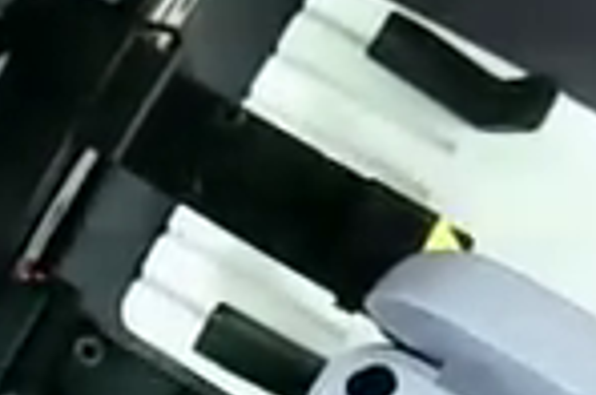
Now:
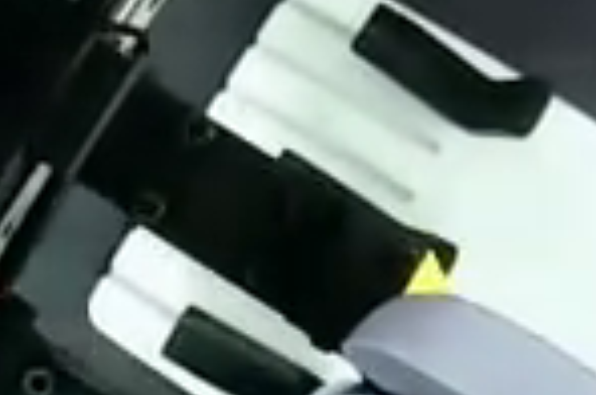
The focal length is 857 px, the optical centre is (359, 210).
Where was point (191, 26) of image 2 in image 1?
[219, 29]
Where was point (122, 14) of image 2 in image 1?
[158, 13]
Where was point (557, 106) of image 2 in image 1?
[564, 103]
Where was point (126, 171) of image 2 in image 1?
[165, 157]
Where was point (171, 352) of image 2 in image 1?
[200, 347]
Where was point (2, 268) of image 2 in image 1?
[50, 250]
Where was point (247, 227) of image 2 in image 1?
[274, 201]
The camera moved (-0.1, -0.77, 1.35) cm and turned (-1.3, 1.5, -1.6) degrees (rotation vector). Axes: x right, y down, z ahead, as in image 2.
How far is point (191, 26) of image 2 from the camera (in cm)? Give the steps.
In image 1: (219, 29)
Lens distortion: too large to triangulate
Depth by eye ≈ 32.0 cm
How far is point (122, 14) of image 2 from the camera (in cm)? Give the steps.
In image 1: (158, 13)
Lens distortion: too large to triangulate
Depth by eye ≈ 12.9 cm
